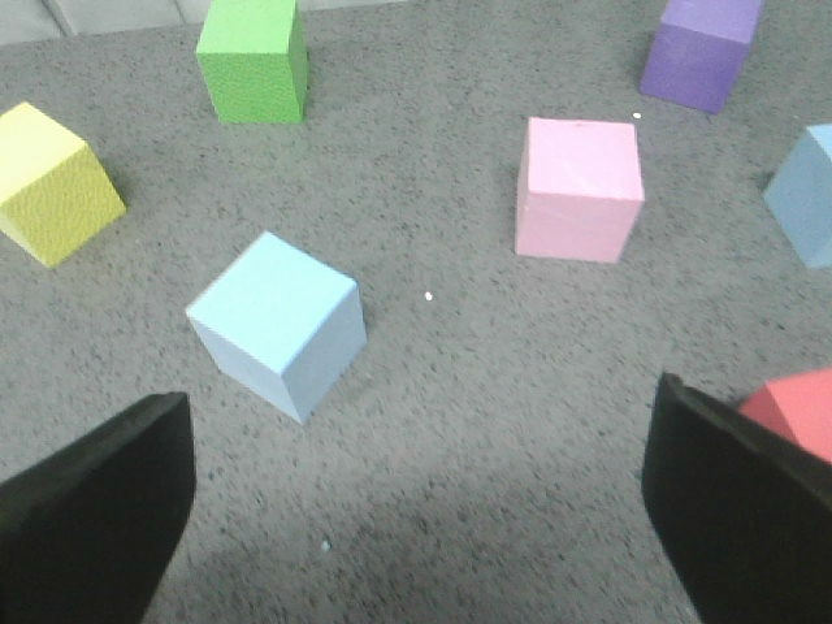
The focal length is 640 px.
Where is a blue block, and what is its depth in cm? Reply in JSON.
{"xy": [278, 321], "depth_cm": 30.5}
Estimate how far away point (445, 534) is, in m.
0.308
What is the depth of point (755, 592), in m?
0.075
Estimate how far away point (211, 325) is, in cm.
30.4
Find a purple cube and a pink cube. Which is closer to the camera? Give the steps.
Purple cube: at (703, 39), depth: about 43.2 cm
Pink cube: at (579, 187), depth: about 35.2 cm
Depths: 35.2 < 43.2
Closer: pink cube
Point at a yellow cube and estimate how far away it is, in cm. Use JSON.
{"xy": [59, 198], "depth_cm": 37.7}
